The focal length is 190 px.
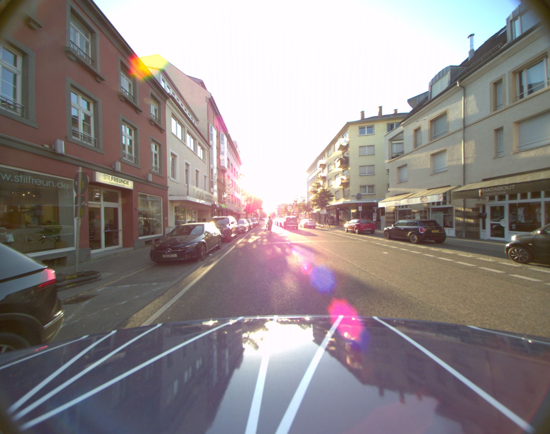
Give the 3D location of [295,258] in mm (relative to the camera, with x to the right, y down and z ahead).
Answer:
(765, 1579, 7685)

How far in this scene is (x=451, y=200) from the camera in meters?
13.8

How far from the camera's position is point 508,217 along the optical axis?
1069cm

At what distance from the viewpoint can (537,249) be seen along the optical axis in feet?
19.5

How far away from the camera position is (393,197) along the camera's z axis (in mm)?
19873

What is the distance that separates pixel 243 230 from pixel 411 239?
13.9m

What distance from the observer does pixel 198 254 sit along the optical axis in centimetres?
708

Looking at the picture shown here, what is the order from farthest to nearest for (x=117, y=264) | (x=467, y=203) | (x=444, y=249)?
(x=467, y=203), (x=444, y=249), (x=117, y=264)

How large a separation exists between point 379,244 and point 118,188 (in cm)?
1425

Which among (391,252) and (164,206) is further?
(164,206)

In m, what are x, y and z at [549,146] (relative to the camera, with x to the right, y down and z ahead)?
(12.64, -3.35, 8.91)

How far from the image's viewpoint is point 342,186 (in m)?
33.5

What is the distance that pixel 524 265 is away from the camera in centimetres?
624

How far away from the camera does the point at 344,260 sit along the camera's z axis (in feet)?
23.6

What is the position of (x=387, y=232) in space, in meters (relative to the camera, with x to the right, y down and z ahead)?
(7.98, 0.94, 13.83)

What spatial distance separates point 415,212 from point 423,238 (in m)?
7.85

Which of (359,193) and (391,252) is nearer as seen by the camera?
(391,252)

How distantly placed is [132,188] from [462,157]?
2016cm

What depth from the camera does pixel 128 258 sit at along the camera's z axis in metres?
8.45

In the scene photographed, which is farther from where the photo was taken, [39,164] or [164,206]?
[164,206]

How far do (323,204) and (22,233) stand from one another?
2956 cm

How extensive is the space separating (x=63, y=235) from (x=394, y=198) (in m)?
23.9

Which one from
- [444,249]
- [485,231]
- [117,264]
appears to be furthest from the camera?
[485,231]
